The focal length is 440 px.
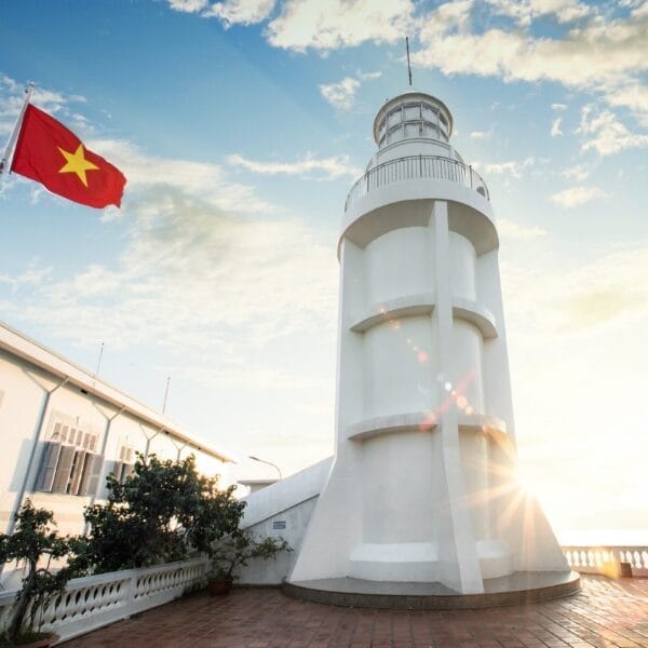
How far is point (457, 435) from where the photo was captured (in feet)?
36.0

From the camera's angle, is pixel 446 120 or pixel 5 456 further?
pixel 446 120

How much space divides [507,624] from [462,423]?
4616 mm

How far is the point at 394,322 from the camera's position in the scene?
513 inches

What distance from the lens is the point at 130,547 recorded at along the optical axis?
28.9 feet

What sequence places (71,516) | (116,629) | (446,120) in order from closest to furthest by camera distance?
1. (116,629)
2. (71,516)
3. (446,120)

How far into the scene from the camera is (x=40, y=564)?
12.0 meters

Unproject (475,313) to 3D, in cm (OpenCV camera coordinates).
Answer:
(434, -29, 1262)

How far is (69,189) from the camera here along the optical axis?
833 centimetres

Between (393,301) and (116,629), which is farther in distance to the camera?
(393,301)

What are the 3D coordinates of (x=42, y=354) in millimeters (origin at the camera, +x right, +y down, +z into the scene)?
(-7415, 811, 11617)

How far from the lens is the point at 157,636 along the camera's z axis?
6949mm

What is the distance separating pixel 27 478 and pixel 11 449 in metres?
1.00

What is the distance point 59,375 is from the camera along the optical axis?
1242cm

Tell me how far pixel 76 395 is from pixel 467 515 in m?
11.5

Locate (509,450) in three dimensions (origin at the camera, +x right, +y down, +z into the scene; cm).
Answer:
(531, 364, 1264)

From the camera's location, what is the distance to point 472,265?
1441 centimetres

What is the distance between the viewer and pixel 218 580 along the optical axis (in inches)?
427

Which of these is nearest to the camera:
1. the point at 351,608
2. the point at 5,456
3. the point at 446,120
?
the point at 351,608

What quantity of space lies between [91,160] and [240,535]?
9.63 metres

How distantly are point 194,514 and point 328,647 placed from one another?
4446 mm

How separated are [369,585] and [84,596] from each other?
5.79m
